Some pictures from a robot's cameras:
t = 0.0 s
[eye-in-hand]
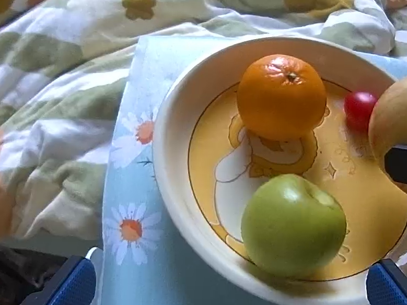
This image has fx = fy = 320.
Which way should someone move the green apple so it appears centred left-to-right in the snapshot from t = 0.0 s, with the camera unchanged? Left.
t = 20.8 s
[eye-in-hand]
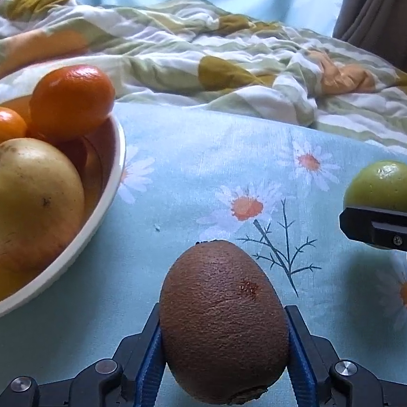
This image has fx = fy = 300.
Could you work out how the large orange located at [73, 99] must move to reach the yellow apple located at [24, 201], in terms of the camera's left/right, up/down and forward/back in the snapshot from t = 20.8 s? Left 0.4cm / down 6.2cm / back 2.8cm.
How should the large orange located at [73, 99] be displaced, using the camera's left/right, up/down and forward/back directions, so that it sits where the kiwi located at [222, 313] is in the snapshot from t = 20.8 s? Right 8.6cm / down 10.3cm / back 4.4cm.
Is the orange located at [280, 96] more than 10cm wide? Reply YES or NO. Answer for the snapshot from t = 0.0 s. NO.
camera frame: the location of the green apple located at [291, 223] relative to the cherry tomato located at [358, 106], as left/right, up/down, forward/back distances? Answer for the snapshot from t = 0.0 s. Left 6.4cm / down 7.1cm / back 7.4cm.
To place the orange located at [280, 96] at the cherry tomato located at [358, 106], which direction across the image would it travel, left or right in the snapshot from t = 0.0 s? Right.
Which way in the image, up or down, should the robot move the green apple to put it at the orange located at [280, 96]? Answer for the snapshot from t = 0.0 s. Up.
